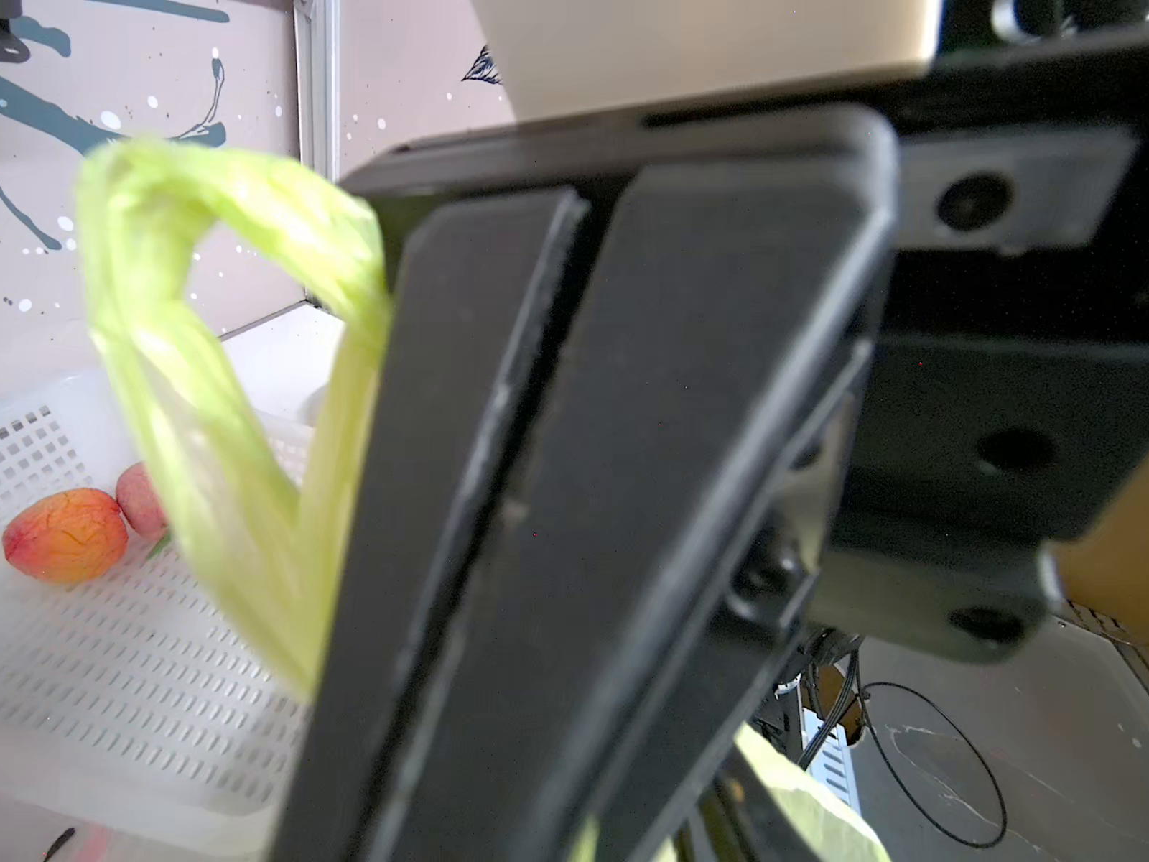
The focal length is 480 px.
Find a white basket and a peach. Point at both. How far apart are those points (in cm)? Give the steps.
White basket: at (90, 698), depth ≈ 32.8 cm
Peach: at (66, 540), depth ≈ 35.0 cm
Offset across the image ≈ 10.3 cm
Depth offset = 35.0 - 32.8 = 2.2 cm
Total distance = sqrt(offset across the image^2 + depth offset^2) = sqrt(10.3^2 + 2.2^2) = 10.5 cm
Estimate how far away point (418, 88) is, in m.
0.66
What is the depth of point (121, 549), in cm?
38.4
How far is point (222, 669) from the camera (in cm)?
36.1
